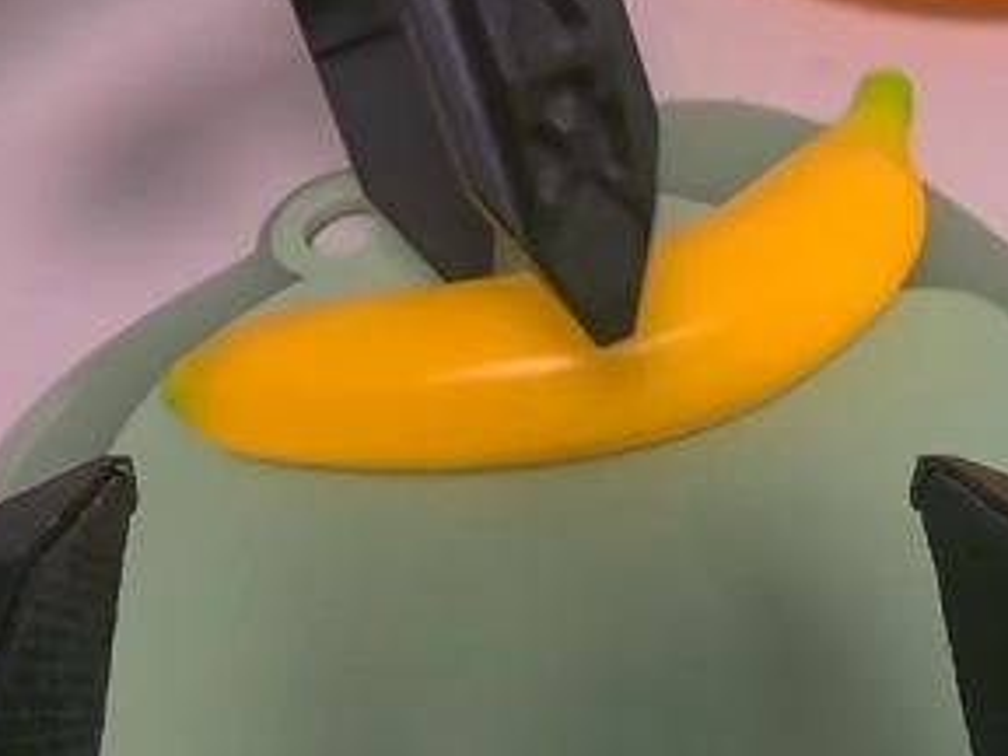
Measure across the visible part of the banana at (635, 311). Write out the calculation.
Physical span ~ 13.5 cm
Edges: (261, 457), (926, 198)
Span in pixels = sqrt((926 - 261)**2 + (457 - 198)**2) = 714 px
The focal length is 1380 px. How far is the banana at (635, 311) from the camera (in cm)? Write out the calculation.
Distance = focal length * physical span / span in pixels = 1380 * 13.5 / 714 = 26.1 cm
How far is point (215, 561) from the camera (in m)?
0.256
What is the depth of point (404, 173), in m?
0.279
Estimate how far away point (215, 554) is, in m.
0.257
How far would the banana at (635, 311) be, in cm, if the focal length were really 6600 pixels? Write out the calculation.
Distance = focal length * physical span / span in pixels = 6600 * 13.5 / 714 = 124.8 cm
